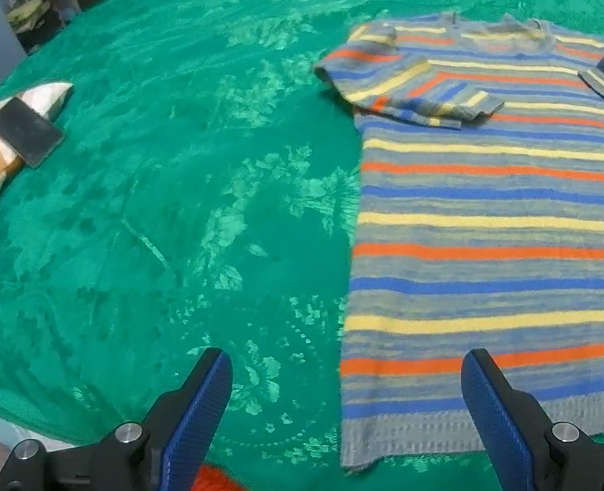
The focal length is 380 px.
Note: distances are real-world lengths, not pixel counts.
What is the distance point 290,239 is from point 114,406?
0.602 ft

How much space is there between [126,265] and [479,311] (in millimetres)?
274

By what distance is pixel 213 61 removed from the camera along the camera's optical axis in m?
0.472

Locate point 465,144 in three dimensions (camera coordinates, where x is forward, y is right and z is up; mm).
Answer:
(302, 139, 89)

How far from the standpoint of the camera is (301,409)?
22.0 centimetres

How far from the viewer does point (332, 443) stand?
21.1 cm

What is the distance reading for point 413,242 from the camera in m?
0.257

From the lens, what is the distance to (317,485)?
20.9 centimetres

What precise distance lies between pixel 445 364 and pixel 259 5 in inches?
25.28

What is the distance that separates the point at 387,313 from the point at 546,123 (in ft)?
0.824

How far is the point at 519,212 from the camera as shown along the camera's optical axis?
252mm

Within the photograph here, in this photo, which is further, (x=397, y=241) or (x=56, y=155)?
(x=56, y=155)

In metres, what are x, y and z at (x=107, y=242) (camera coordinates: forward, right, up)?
(0.322, -0.180, 0.004)

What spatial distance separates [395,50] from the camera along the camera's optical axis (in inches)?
15.80

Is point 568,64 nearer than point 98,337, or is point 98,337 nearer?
point 98,337

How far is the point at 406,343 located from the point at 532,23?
1.605 ft

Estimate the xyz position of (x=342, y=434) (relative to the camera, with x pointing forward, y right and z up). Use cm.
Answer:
(20.0, 2.1, -10.8)

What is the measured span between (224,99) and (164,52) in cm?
23.8

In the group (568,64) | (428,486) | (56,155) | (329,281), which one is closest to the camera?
(428,486)

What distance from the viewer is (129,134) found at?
0.416 m

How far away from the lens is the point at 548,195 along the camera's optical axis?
25.4 centimetres

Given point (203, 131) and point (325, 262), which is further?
point (203, 131)

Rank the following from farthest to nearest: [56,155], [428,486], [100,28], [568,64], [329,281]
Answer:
[100,28] → [56,155] → [568,64] → [329,281] → [428,486]
